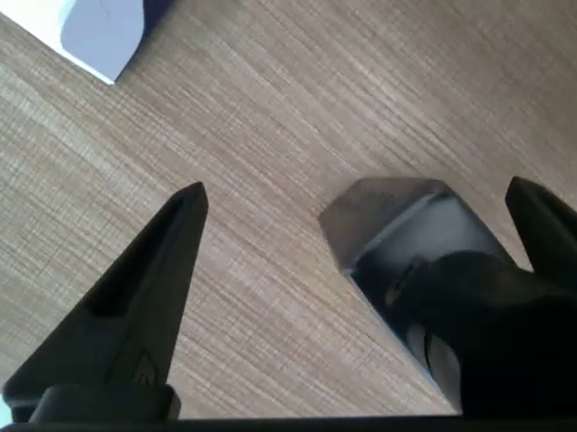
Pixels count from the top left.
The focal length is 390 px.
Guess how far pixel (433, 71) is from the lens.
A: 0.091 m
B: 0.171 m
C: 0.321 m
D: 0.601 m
B

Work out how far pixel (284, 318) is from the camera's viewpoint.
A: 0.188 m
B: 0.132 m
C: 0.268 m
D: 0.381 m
A

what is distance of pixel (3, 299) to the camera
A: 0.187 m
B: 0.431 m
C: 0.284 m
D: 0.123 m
A

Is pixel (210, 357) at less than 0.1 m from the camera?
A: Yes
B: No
B

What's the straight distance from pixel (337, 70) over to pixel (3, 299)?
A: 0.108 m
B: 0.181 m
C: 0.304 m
B

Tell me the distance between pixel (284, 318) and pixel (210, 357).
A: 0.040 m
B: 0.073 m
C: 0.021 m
A

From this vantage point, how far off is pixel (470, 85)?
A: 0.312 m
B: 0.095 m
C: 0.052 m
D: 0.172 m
D

